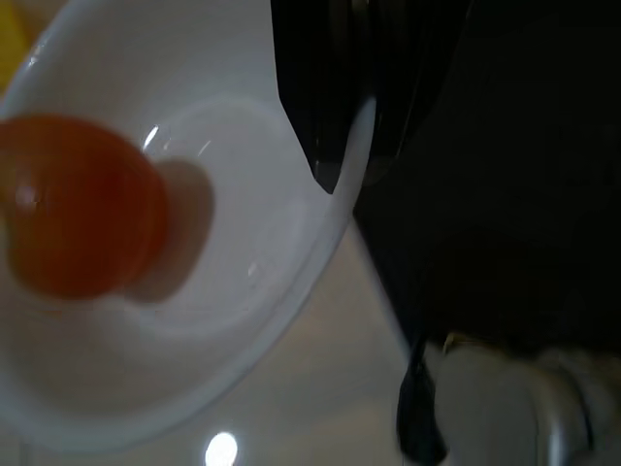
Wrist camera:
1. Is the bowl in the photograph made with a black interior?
No, the interior of the bowl is white.
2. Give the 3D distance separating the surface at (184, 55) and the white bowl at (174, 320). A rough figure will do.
about 4in
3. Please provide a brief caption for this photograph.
Dark gripper at the rim of a white bowl holding an orange round object
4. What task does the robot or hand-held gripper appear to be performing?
The gripper appears to be grasping the rim of a bowl, perhaps in order to move it.
